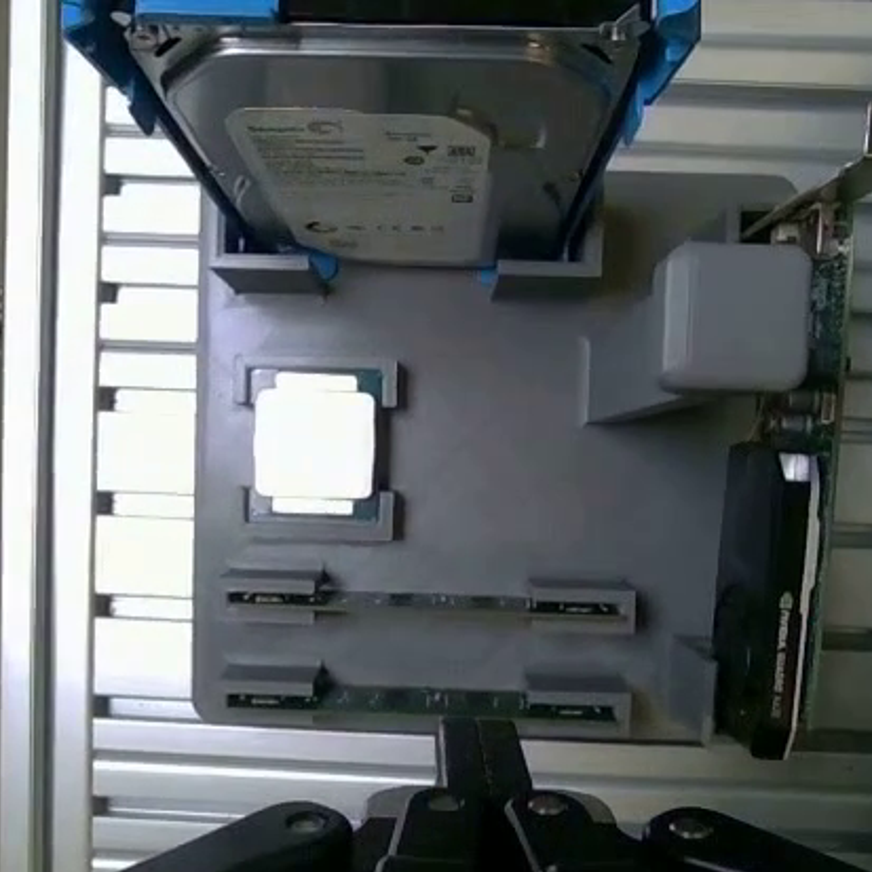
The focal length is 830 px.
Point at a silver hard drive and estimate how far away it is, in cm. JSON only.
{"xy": [374, 159], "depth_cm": 20.5}
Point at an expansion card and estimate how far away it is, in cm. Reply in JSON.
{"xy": [778, 613], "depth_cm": 23.4}
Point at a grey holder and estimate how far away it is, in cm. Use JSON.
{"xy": [539, 507], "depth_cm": 30.6}
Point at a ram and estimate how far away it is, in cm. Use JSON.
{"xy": [423, 693], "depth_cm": 30.7}
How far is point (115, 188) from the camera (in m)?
0.315
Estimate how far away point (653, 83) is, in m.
0.165
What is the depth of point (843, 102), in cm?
30.5
